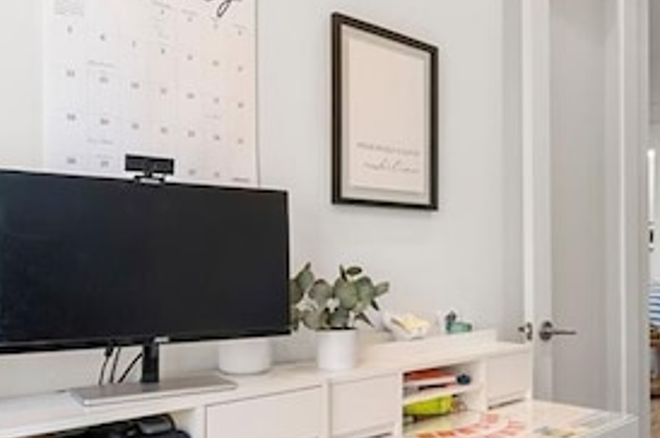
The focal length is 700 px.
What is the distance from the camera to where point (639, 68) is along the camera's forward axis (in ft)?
8.57

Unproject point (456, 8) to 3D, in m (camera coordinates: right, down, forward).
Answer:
(0.40, -0.65, 2.23)

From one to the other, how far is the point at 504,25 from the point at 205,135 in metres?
1.20

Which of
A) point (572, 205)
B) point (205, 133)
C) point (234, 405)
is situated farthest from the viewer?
point (572, 205)

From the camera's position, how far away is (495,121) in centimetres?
231

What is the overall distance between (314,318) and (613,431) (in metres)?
0.79

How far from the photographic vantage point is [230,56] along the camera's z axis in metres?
1.72

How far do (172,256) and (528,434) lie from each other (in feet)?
2.93

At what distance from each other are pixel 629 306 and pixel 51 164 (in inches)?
75.8

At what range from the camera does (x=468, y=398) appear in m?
1.87

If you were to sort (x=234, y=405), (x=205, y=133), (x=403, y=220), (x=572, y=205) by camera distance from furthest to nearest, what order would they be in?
(x=572, y=205), (x=403, y=220), (x=205, y=133), (x=234, y=405)

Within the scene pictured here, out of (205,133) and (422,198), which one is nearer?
(205,133)

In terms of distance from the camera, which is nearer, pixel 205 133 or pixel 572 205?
pixel 205 133

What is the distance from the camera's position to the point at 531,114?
212 cm

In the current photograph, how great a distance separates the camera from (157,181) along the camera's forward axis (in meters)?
1.45

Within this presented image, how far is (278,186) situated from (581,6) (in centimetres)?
143

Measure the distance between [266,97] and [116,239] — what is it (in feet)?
1.88

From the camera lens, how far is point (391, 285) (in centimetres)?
198

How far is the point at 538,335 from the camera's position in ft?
6.82

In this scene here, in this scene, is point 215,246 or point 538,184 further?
point 538,184

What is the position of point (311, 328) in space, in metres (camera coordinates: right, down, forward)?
(-0.03, 0.26, 1.66)

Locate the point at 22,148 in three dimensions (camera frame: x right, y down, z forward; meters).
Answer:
(-0.55, -0.12, 1.46)

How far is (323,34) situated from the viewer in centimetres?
190
